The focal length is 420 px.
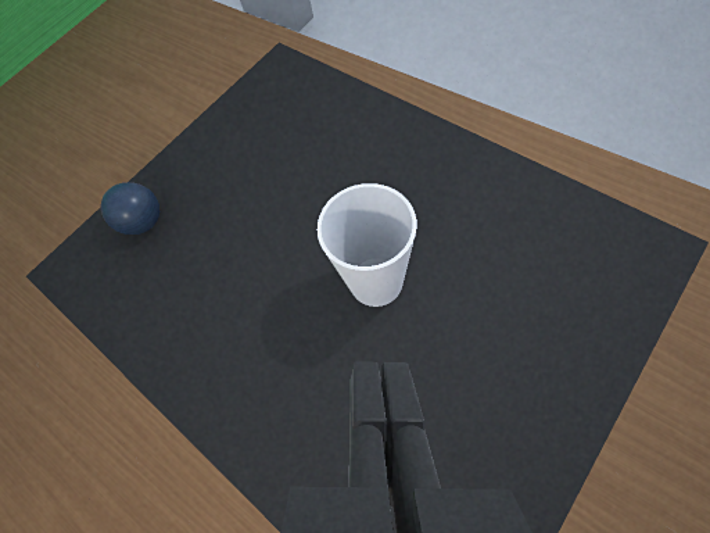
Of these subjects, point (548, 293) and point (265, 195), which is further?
point (265, 195)

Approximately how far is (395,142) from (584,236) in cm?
22.6

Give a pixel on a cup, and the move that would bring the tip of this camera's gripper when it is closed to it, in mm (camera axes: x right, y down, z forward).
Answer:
(369, 240), offset (6, -67, 261)

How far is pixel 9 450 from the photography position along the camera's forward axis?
1.283ft

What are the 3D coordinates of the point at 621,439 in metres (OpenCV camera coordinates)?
(0.215, 0.139, 0.339)

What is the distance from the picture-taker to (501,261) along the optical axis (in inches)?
16.27

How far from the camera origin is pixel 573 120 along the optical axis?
64.07 inches

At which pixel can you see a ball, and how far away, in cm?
(129, 208), 43.1 cm

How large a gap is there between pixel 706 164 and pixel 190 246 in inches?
70.24

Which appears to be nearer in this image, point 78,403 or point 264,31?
point 78,403

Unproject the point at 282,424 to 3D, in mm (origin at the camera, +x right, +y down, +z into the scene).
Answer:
(-65, 140, 373)

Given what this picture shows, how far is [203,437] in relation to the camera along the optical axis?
1.232 feet

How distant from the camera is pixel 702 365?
0.354 m

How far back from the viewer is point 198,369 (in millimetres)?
402

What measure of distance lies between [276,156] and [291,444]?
0.320 meters

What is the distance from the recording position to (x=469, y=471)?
0.341m

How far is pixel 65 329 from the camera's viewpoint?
1.434 feet

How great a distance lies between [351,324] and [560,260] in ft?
0.696

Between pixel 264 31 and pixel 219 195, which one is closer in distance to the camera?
pixel 219 195
